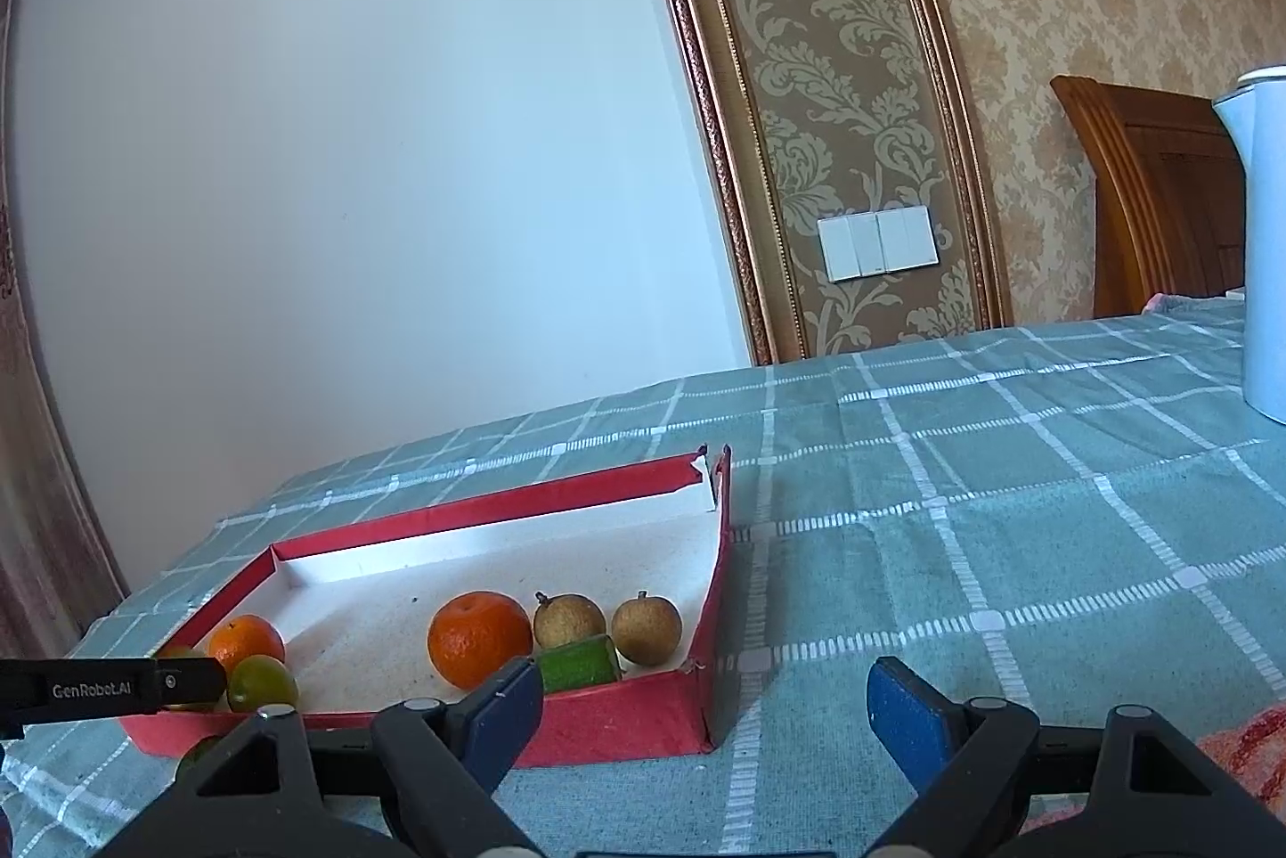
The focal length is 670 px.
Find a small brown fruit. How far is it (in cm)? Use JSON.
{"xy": [646, 629], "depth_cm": 24.0}
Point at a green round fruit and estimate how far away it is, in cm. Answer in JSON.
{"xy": [259, 681], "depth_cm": 23.9}
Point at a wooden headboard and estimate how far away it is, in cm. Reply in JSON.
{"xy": [1169, 191], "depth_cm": 83.7}
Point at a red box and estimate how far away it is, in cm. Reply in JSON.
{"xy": [635, 528], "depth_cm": 36.3}
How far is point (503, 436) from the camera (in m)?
0.660
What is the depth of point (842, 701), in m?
0.209
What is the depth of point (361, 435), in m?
0.916
